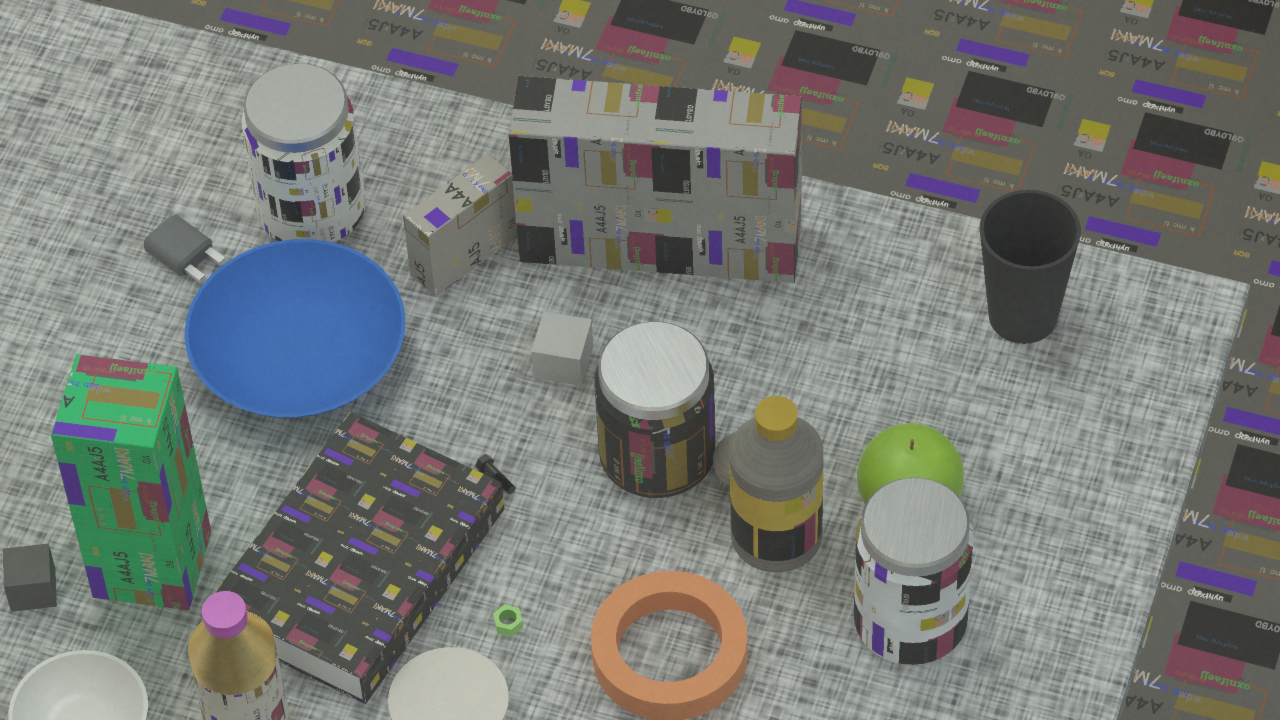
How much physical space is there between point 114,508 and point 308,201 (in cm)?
34.6

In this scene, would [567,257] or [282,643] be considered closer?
[282,643]

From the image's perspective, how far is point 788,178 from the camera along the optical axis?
2.974 m

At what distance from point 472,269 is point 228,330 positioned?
0.637 feet

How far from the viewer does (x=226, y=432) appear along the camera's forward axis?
3011mm

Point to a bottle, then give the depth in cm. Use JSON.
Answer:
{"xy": [776, 488], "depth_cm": 283.7}

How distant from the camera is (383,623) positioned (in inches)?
112.81

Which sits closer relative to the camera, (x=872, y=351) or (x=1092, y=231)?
(x=872, y=351)

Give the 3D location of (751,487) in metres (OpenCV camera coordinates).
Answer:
(0.079, 0.090, 2.844)

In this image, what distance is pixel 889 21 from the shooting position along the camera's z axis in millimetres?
4068

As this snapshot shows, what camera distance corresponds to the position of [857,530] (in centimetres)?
281.0

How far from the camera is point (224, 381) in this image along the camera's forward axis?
3.018 metres

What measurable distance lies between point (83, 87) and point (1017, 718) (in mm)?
931

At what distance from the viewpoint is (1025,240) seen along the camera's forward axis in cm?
302.4

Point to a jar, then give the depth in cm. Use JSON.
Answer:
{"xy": [303, 154], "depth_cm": 301.8}

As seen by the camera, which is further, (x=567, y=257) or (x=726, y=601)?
(x=567, y=257)

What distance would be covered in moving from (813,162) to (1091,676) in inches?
46.71

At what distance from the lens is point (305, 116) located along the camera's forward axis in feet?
9.902

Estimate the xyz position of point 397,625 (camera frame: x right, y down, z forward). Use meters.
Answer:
(-0.173, 0.189, 2.864)
